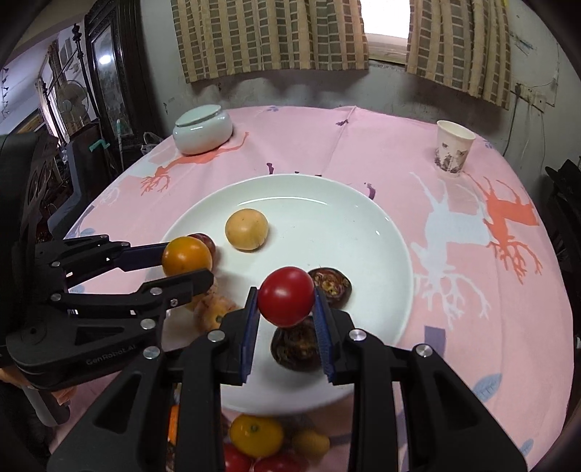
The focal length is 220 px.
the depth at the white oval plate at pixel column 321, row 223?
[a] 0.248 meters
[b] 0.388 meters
a

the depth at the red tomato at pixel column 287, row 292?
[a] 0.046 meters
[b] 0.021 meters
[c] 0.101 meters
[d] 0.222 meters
c

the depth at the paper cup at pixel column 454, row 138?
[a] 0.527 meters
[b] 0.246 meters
b

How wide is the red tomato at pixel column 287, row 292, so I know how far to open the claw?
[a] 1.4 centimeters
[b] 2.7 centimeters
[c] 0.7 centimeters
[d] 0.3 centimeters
b

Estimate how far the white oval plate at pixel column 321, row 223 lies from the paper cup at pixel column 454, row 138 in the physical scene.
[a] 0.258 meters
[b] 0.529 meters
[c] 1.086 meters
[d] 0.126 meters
a

